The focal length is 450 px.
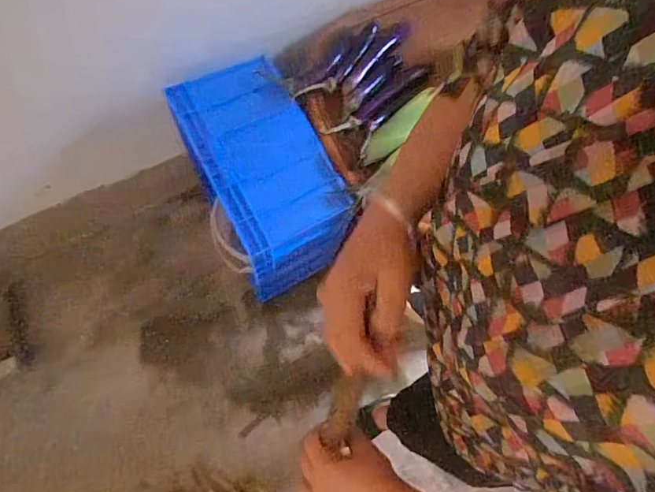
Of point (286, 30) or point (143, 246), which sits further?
point (143, 246)

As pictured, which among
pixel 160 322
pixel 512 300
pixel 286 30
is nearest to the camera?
pixel 512 300

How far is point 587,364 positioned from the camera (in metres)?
0.209

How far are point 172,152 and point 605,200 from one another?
1.139 meters

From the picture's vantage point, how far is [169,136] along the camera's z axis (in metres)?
1.135

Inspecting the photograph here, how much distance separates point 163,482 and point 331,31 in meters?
1.128

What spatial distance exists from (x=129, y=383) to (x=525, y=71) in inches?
46.90

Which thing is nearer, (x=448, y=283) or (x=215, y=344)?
(x=448, y=283)

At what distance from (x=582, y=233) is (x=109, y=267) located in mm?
1215

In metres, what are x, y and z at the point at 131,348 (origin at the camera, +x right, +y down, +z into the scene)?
(-0.508, 0.263, 1.193)

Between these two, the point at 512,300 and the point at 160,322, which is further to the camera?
the point at 160,322

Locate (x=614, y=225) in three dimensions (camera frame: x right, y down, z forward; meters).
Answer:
(0.129, -0.009, 0.197)

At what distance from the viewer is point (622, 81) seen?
0.657 feet

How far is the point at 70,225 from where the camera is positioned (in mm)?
1162

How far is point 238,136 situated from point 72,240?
60.6 cm

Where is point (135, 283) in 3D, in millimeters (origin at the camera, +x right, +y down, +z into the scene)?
(-515, 99, 1228)

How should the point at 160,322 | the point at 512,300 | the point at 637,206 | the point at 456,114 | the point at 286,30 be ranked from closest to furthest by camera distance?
the point at 637,206 < the point at 512,300 < the point at 456,114 < the point at 286,30 < the point at 160,322

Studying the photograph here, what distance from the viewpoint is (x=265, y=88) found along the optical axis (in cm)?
86.3

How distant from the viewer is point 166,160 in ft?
3.906

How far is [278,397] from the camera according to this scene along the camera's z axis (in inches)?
48.37

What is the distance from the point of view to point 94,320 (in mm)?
1179

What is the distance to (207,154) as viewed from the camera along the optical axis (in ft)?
2.774

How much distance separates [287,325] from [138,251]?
1.482 ft
